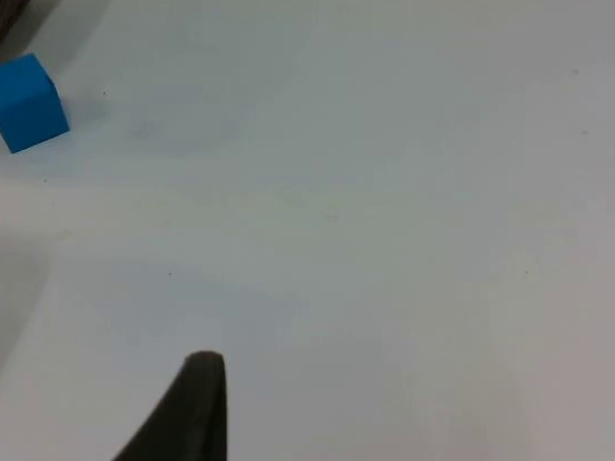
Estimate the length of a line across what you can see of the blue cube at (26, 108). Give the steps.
True size ≈ 6.6 cm
Endpoints: (7, 63), (40, 141)
Size in pixels = √((40 − 7)² + (141 − 63)²) = 85 px
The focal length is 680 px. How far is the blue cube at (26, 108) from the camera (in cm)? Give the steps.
Depth = focal length × true size / size in pixels = 680 × 6.6 / 85 = 52.8 cm
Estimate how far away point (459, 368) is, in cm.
41.2
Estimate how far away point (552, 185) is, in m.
0.504
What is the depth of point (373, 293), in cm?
44.9
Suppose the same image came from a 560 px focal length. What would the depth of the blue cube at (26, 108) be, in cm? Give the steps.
Depth = focal length × true size / size in pixels = 560 × 6.6 / 85 = 43.5 cm
